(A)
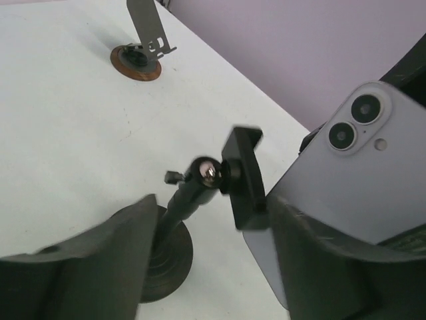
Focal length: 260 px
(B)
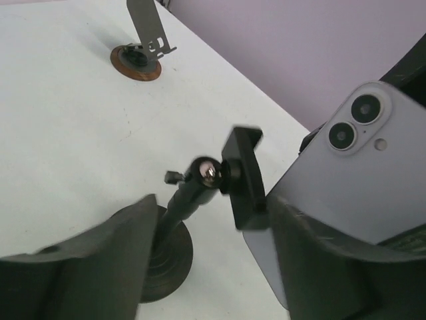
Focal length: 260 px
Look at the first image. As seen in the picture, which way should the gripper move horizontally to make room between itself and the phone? Left.
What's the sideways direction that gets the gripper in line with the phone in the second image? Right.
